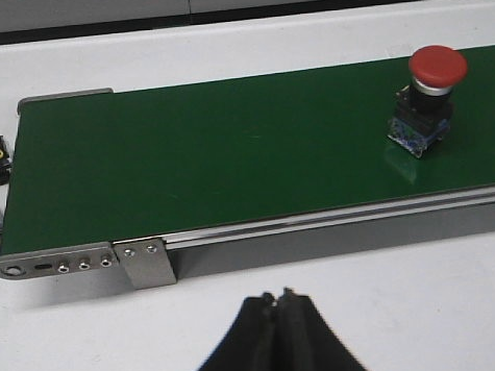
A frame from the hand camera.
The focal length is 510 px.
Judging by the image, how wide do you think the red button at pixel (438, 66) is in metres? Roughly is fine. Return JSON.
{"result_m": 0.04}
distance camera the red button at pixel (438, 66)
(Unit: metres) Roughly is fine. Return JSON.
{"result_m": 0.35}
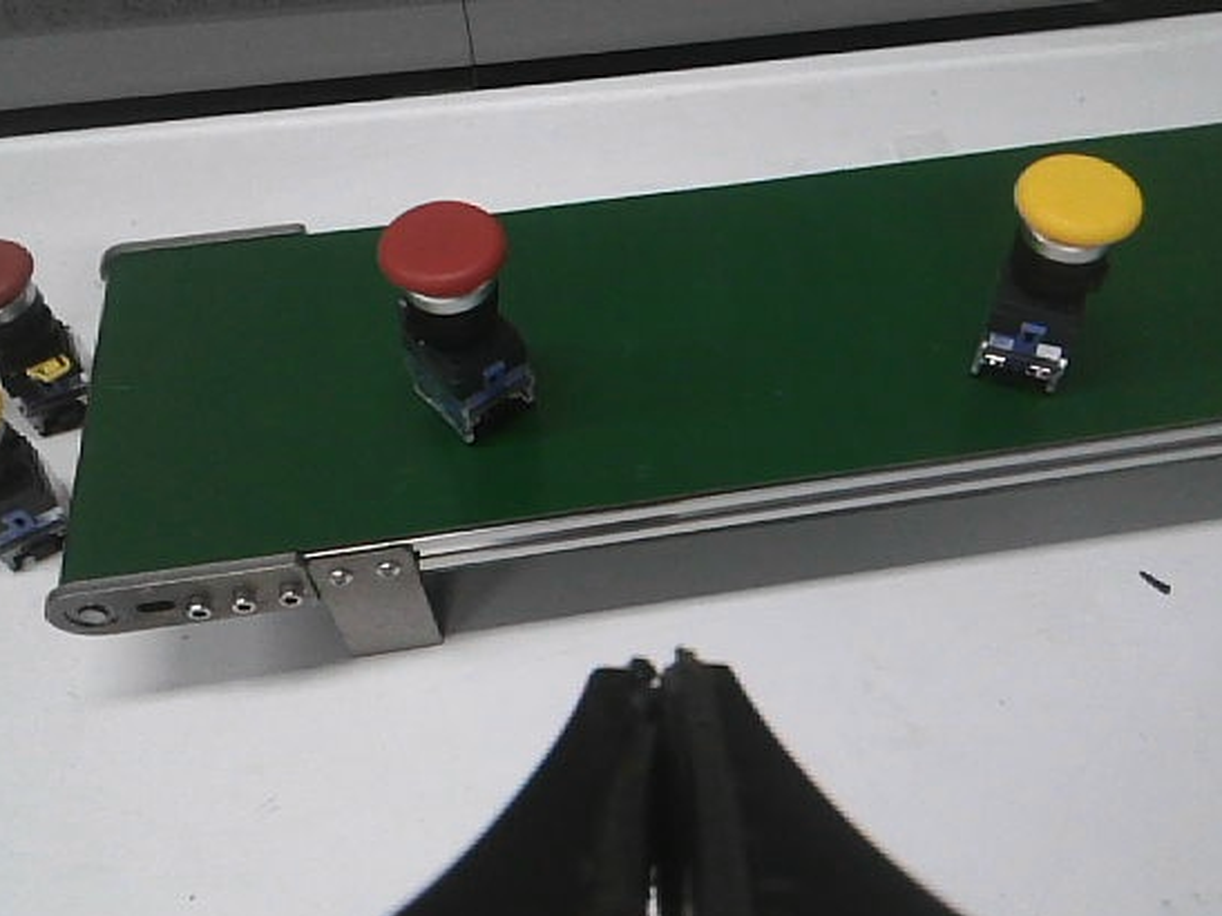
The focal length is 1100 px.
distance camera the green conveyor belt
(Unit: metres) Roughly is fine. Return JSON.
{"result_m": 0.41}
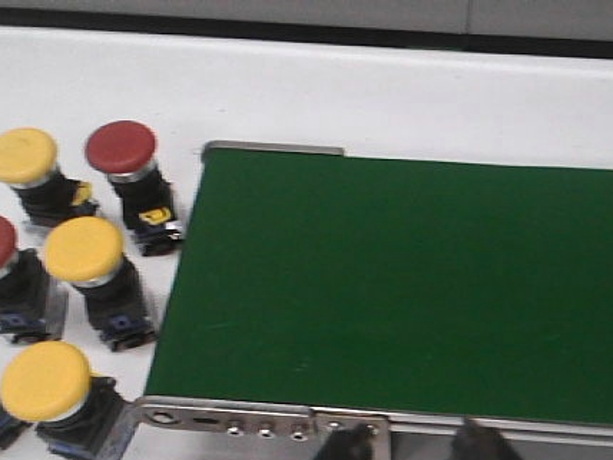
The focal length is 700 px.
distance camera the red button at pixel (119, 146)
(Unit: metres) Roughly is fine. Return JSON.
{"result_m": 0.38}
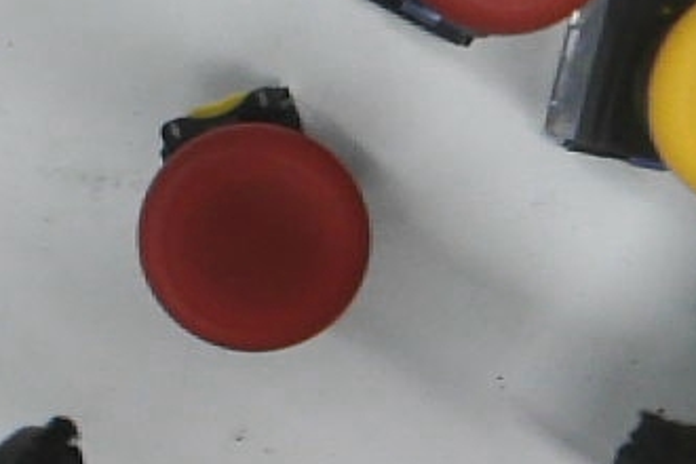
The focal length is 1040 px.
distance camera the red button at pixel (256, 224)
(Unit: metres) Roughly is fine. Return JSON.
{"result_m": 0.17}
